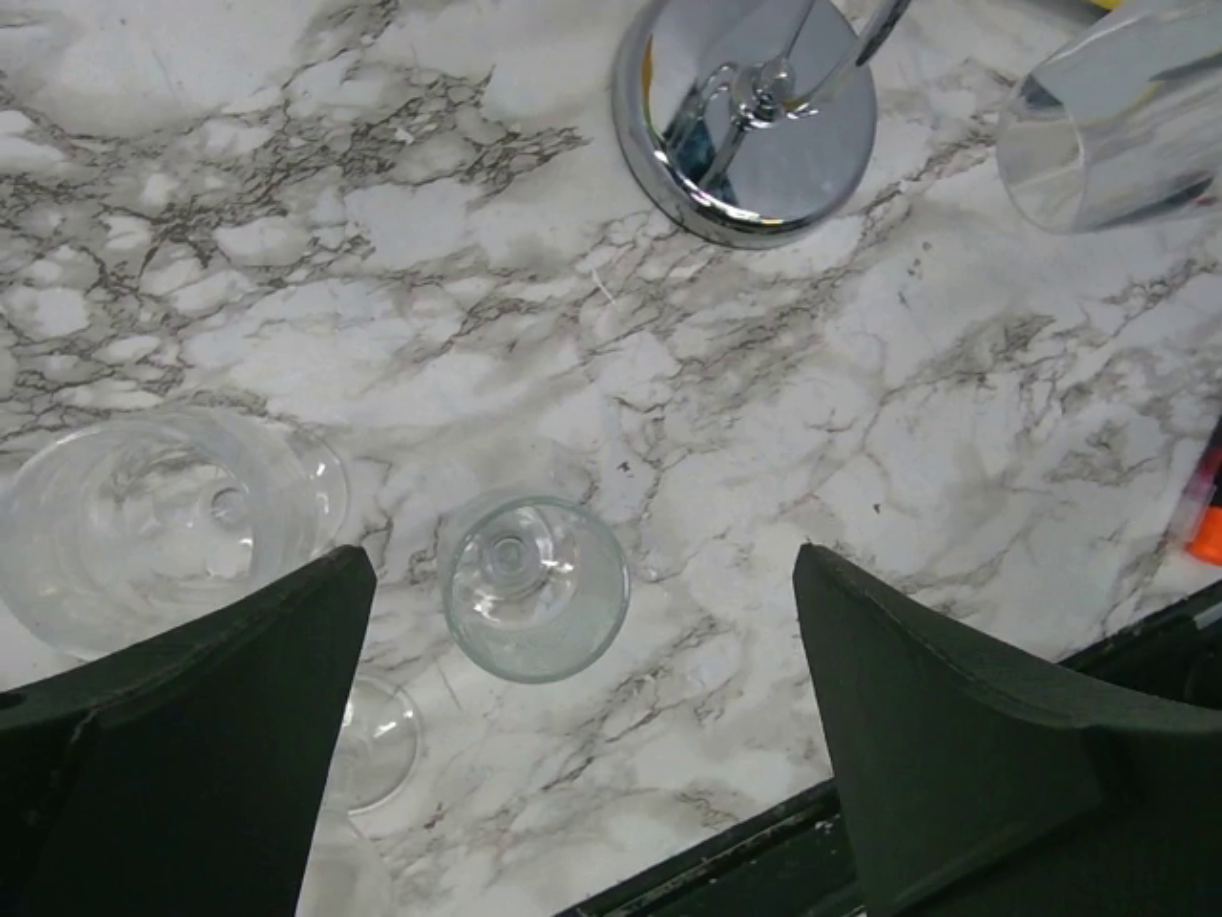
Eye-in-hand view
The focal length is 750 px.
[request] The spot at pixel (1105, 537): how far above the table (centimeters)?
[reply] 0.0
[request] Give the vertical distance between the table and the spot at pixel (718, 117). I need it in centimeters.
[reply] 2.2
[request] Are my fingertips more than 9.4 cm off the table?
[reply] yes
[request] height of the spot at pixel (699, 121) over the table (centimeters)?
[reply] 2.2
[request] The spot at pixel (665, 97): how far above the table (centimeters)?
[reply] 2.1
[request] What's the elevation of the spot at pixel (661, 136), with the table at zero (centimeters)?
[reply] 2.0
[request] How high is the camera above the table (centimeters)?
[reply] 37.9
